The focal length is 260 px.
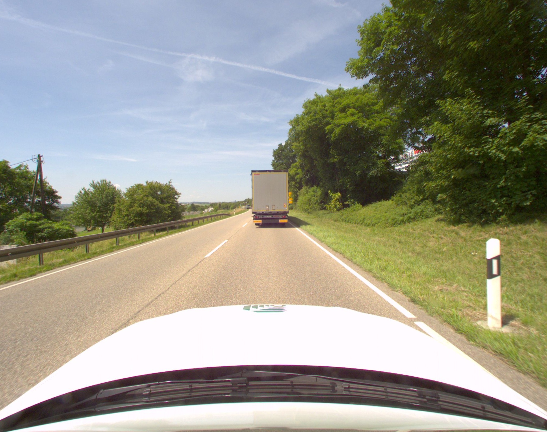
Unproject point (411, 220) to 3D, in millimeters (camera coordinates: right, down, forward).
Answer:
(7806, 232, 15433)

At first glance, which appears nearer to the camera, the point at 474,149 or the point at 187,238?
the point at 474,149

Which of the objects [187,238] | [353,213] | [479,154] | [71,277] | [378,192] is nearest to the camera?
[71,277]

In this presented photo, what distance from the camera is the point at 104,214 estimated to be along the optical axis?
117 feet

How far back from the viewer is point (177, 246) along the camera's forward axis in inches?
429

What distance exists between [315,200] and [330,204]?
7734 mm

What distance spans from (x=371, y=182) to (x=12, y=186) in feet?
111

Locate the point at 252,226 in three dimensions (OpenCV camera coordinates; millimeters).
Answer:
(-1607, 765, 19618)

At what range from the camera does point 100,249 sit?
423 inches

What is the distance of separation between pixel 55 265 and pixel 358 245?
9854 millimetres

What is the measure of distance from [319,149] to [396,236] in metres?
17.9

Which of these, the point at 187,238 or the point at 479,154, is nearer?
the point at 479,154

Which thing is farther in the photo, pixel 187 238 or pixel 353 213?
pixel 353 213

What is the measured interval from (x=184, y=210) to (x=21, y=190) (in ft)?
49.2

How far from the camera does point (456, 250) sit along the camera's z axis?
8.82 meters

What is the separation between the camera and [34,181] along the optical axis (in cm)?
2418

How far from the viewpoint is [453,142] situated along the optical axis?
10.7m

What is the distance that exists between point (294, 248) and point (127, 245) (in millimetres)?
7548

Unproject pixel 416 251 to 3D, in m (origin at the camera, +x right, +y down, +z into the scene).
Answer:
(4.51, 1.10, 8.64)

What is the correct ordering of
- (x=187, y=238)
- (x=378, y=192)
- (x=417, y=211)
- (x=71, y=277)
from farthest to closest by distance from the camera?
(x=378, y=192)
(x=417, y=211)
(x=187, y=238)
(x=71, y=277)

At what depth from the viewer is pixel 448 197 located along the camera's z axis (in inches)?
495

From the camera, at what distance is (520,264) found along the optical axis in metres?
6.81

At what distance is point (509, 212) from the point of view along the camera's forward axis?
10.5 m
